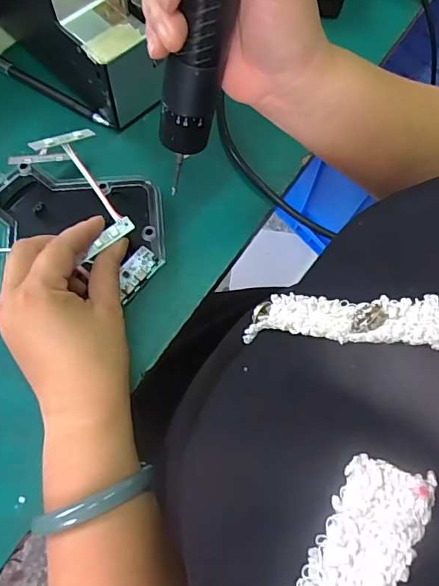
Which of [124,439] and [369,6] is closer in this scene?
[124,439]

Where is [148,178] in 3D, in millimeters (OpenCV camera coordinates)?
(-60, -98, 384)

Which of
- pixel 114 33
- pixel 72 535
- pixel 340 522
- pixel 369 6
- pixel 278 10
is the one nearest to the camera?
pixel 340 522

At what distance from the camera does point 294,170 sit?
15.80 inches

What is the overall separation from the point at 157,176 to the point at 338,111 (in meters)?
0.172

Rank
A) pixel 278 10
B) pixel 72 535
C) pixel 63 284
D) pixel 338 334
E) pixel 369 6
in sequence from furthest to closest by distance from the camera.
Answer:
pixel 369 6 → pixel 63 284 → pixel 72 535 → pixel 278 10 → pixel 338 334

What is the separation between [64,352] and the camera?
26.1 centimetres

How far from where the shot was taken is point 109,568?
0.240m

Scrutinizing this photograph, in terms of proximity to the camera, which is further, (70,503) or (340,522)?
(70,503)

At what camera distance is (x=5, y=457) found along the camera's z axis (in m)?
0.320

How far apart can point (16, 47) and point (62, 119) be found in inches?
3.99

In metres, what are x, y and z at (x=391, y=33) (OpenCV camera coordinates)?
(0.187, -0.283, 0.479)

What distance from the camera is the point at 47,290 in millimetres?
265

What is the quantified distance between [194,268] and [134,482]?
6.56 inches

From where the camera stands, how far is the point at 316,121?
0.279 m

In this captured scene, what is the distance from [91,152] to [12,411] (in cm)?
22.0

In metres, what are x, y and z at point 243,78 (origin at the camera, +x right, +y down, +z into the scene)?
(0.014, -0.127, 0.262)

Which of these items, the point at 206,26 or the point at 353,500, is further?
the point at 206,26

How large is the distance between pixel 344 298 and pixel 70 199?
0.844 feet

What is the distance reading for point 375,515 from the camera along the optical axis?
0.133m

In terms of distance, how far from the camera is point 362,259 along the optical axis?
23.0cm

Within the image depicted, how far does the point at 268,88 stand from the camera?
262 mm

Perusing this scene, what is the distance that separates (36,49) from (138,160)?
159 millimetres
